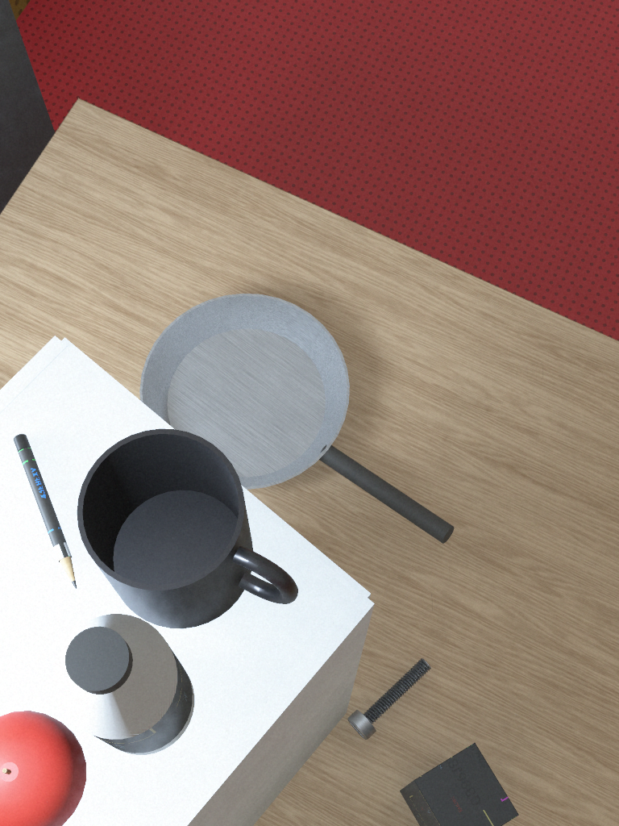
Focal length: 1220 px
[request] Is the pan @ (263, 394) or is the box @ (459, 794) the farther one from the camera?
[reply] pan
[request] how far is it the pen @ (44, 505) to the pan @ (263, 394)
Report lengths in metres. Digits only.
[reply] 0.69
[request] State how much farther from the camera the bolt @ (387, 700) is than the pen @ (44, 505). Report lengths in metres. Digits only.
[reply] 0.54
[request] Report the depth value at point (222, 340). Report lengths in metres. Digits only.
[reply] 1.46
